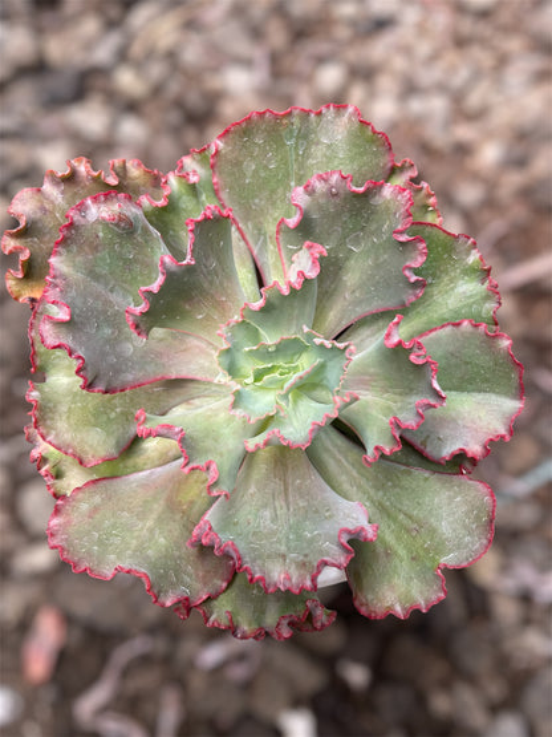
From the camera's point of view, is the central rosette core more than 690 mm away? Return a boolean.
false
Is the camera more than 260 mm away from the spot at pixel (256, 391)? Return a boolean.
true
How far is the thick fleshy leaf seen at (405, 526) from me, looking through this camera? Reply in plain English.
Approximately 415 mm.
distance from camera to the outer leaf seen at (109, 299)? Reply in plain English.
393 mm from the camera.
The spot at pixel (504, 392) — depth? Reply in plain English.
406 mm from the camera.
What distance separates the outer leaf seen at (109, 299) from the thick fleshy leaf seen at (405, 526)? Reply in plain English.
That's roughly 140 mm.
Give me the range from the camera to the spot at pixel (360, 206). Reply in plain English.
About 389 mm.
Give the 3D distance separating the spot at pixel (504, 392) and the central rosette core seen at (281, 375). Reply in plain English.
Straight line: 83 mm.
